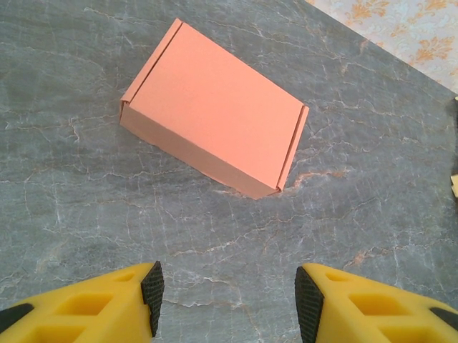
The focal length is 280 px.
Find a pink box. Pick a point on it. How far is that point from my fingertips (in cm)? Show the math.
Where the fingertips would meet: pixel (229, 276), depth ≈ 9.4 cm
Pink box: pixel (215, 139), depth ≈ 23.6 cm
Forward = object depth - fingertip depth = 23.6 - 9.4 = 14.2 cm
Right of the fingertips ≈ -0.9 cm
Down from the fingertips ≈ -6.2 cm
Total distance = sqrt(forward^2 + right^2 + down^2) = sqrt(14.2^2 + (-0.9)^2 + (-6.2)^2) = 15.5 cm
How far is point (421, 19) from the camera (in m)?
0.409
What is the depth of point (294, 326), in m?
0.265
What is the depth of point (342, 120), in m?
0.369
